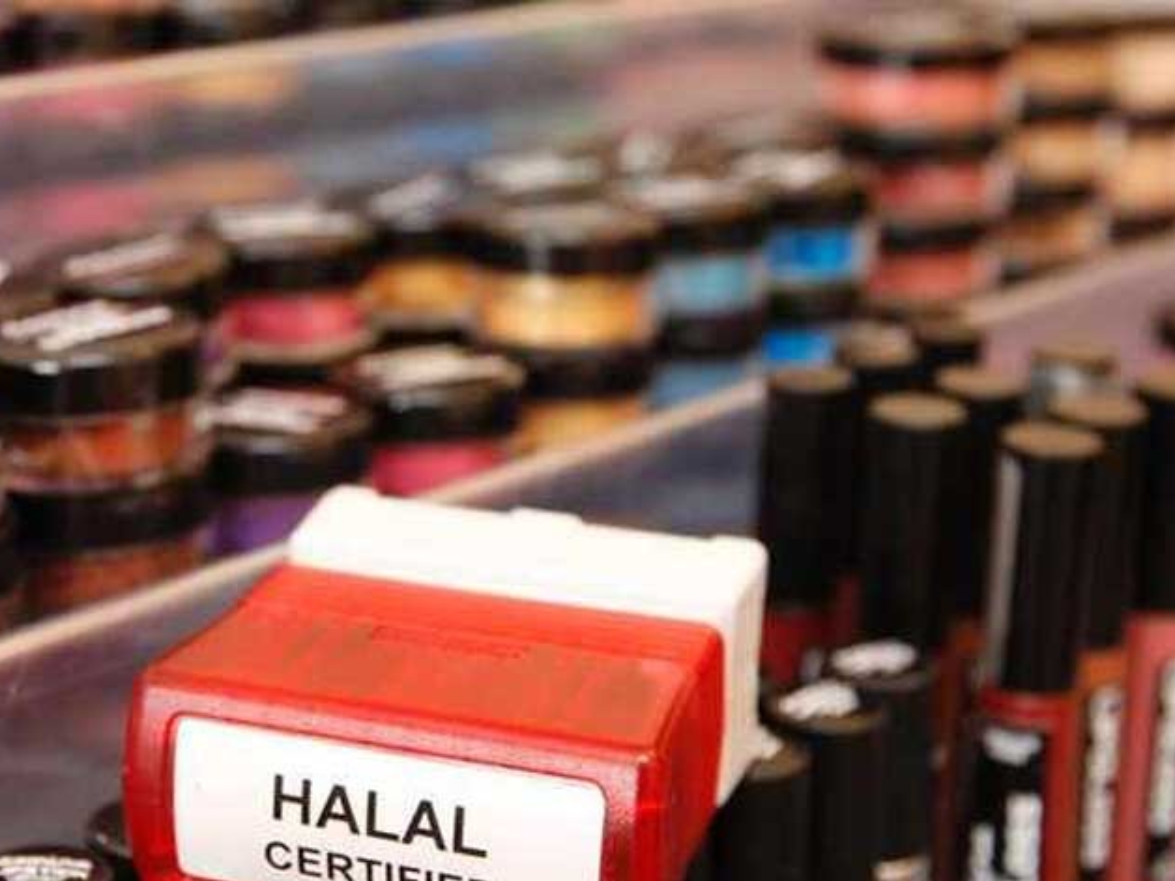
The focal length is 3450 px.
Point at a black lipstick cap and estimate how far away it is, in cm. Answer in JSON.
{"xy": [1039, 556], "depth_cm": 57.9}
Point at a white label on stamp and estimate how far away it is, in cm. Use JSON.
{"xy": [390, 833], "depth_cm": 46.5}
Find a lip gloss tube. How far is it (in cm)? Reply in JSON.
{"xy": [1022, 730], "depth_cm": 59.1}
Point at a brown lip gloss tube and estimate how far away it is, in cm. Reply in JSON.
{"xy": [1101, 670], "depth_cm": 60.5}
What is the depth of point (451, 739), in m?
0.46
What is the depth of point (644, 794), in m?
0.46
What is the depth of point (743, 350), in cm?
70.3
